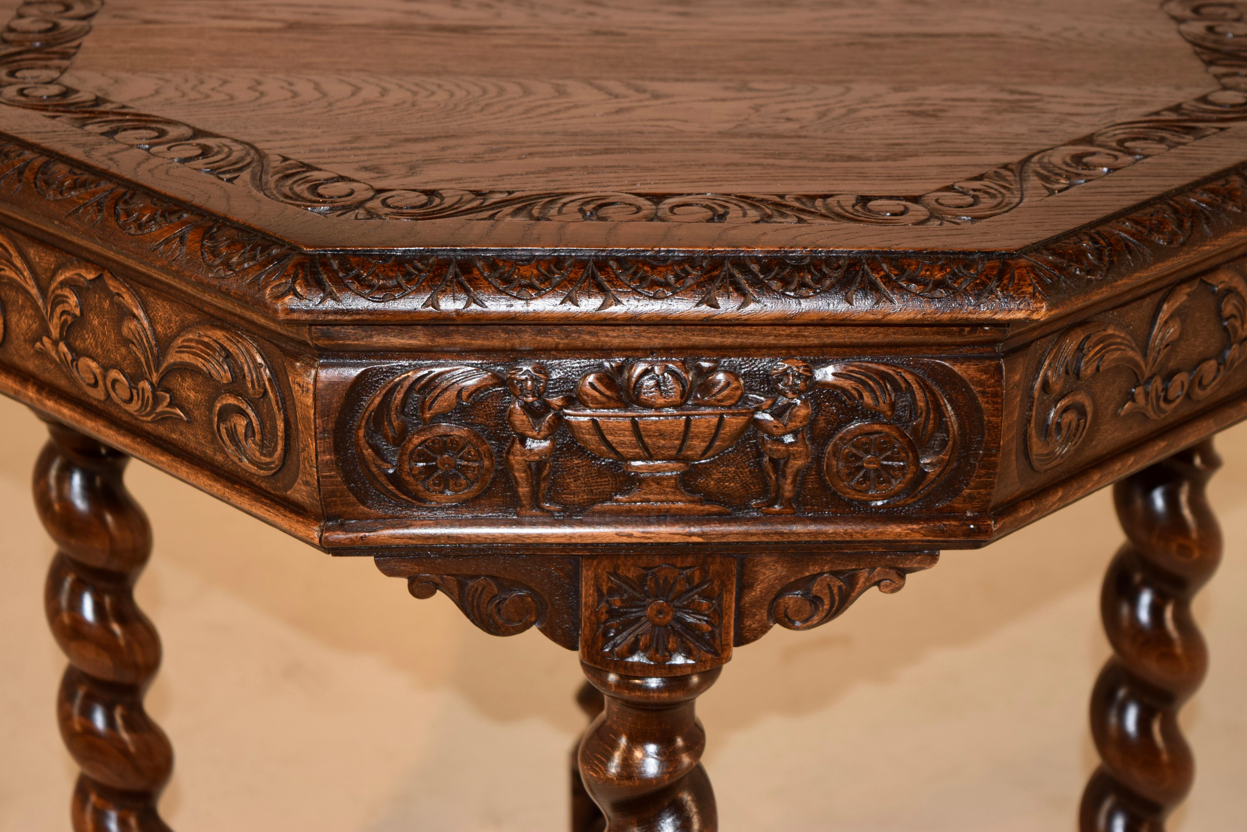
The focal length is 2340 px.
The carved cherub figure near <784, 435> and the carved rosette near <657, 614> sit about 0.14 m from each other.
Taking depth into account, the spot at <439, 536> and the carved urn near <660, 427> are 0.14 m apart.
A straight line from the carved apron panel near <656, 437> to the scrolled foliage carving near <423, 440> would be 0.12 m long.
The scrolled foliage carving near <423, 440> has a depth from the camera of 1.24 m.
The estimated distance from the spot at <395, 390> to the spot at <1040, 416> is 0.35 m.
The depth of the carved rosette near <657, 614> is 1.30 m.
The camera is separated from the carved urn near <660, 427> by 1.23 m.
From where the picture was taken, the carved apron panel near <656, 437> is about 1.24 m away.
